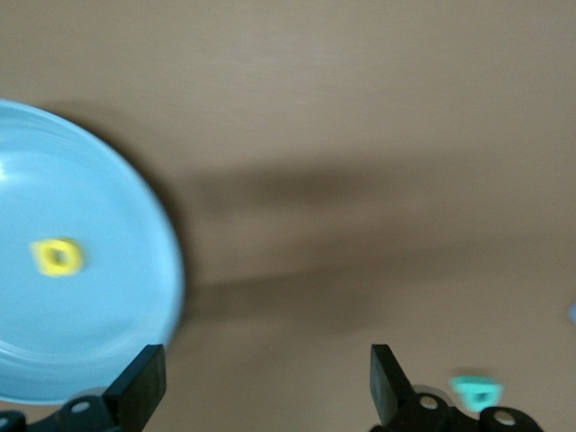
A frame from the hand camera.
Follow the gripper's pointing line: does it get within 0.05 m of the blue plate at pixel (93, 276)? No.
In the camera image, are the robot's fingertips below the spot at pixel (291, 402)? No.
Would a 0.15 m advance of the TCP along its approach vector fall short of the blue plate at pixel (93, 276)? No.
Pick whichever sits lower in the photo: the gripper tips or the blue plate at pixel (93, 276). The gripper tips.
